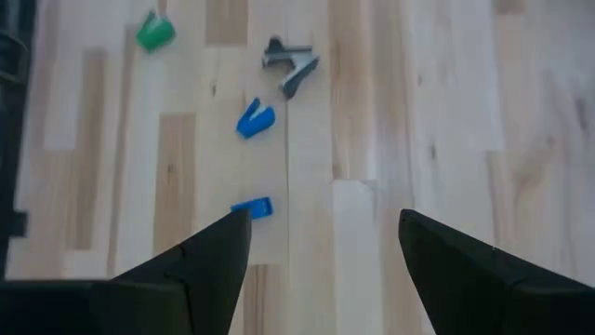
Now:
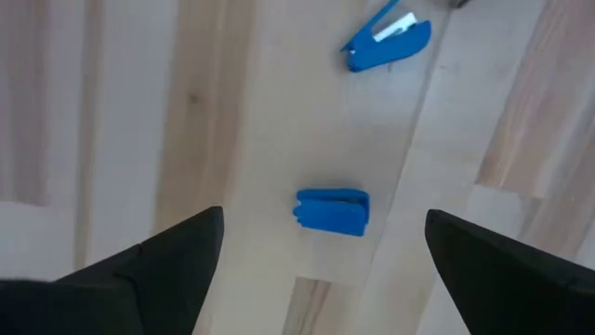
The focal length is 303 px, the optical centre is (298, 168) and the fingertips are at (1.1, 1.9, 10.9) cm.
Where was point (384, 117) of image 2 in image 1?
[270, 157]
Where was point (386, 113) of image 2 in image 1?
[270, 154]
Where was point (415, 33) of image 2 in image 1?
[266, 112]
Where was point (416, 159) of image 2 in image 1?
[294, 174]
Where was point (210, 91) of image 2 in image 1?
[178, 163]
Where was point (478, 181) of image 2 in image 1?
[334, 179]
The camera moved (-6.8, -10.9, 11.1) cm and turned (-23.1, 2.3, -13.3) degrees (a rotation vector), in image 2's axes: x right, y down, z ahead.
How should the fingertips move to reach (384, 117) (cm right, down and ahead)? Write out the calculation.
Match in image 1: (270, 157)
Lens distortion: small
Without the rotation = (270, 157) rotated by (23.1, -2.3, 13.3) degrees = (273, 18)
Disparity in x = 273 - 384 = -111 px
Pixels from centre = 273 - 298 = -25 px
Depth = (focal length * move right - pixels from centre * move ahead) / disparity = (303 * (-6.8) - (-25) * 11.1) / (-111) = (-2060.4 - (-277.5)) / (-111) = -1782.9 / (-111) = 16.1 cm
Right of the camera = (x - centre x) * depth / focal length = (384 - 298) * 16.1 / 303 = 4.6 cm
Down from the camera = (y - centre y) * depth / focal length = (117 - 168) * 16.1 / 303 = -2.7 cm
Offset = (right, down, depth) - fingertips = (4.6, -2.7, 16.1) - (1.1, 1.9, 10.9) = (3.5, -4.6, 5.2) cm
If I closed now, would that point be between the fingertips? no
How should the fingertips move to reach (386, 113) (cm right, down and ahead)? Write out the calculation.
Match in image 1: (270, 154)
Lens distortion: small
Without the rotation = (270, 154) rotated by (23.1, -2.3, 13.3) degrees = (274, 14)
Disparity in x = 274 - 386 = -112 px
Pixels from centre = 274 - 298 = -24 px
Depth = (focal length * move right - pixels from centre * move ahead) / disparity = (303 * (-6.8) - (-24) * 11.1) / (-112) = (-2060.4 - (-266.4)) / (-112) = -1794 / (-112) = 16.0 cm
Right of the camera = (x - centre x) * depth / focal length = (386 - 298) * 16.0 / 303 = 4.6 cm
Down from the camera = (y - centre y) * depth / focal length = (113 - 168) * 16.0 / 303 = -2.9 cm
Offset = (right, down, depth) - fingertips = (4.6, -2.9, 16.0) - (1.1, 1.9, 10.9) = (3.5, -4.8, 5.1) cm
If I closed now, would that point be between the fingertips? no
